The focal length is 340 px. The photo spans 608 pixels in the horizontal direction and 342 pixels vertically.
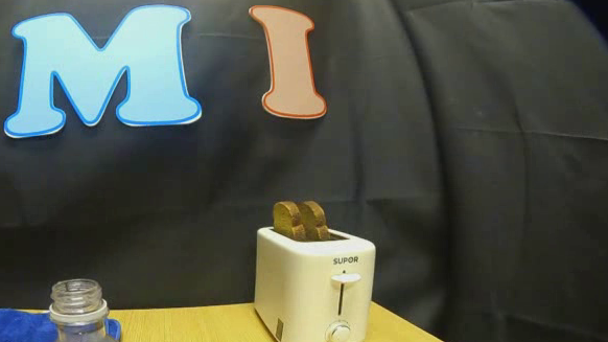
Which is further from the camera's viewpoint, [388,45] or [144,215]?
[388,45]

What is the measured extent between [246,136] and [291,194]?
147 millimetres

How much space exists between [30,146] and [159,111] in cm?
24.5

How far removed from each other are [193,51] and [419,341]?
676mm

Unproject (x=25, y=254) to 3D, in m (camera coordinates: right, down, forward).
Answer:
(-0.479, 0.152, 0.416)

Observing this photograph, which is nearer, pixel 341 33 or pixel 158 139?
pixel 158 139

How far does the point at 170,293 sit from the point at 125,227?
0.162m

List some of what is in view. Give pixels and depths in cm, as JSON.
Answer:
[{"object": "white toaster", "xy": [313, 289], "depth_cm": 37.8}]

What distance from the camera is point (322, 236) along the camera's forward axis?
18.14 inches

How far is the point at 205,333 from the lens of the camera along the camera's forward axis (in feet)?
1.419

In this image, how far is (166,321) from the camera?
45.7 centimetres

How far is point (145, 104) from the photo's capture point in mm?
537

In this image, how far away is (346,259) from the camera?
0.388 m

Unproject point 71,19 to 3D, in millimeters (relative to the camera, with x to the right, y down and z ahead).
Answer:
(-403, -384, 495)

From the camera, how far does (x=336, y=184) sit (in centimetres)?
67.8

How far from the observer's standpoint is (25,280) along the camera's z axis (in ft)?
1.342

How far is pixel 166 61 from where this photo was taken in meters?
0.563

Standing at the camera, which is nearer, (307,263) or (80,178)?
(307,263)
